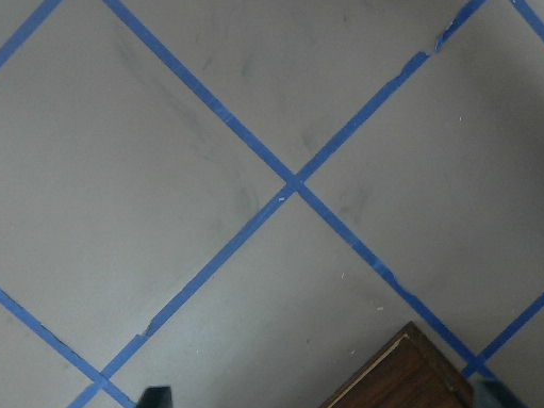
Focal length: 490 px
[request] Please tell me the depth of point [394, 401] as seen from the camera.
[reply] 37.1 cm.
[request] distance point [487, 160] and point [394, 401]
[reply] 21.8 cm.
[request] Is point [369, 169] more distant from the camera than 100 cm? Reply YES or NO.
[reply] NO.
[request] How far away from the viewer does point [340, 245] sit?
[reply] 43.1 cm.
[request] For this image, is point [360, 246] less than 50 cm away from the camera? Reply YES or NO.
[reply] YES.
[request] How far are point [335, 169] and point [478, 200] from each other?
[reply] 13.1 cm.
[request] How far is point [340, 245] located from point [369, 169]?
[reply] 7.1 cm.
